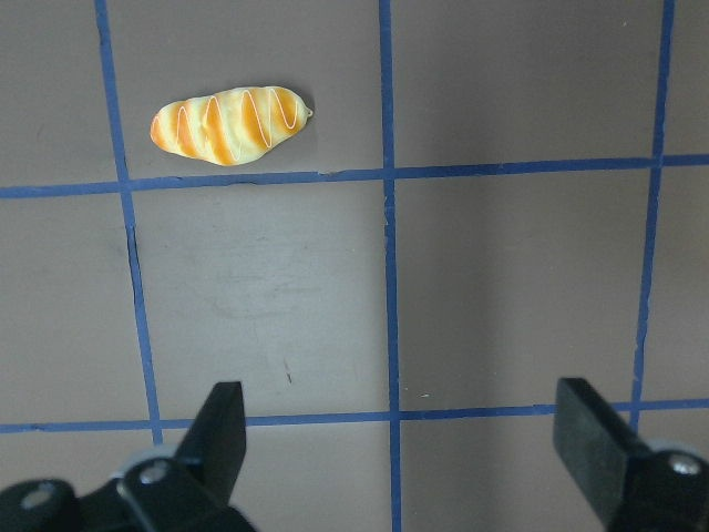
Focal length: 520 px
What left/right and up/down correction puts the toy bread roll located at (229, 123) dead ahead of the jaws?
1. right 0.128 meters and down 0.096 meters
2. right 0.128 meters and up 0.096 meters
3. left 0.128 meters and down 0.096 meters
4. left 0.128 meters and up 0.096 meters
4
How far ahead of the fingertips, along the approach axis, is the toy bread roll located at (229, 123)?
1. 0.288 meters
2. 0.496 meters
1
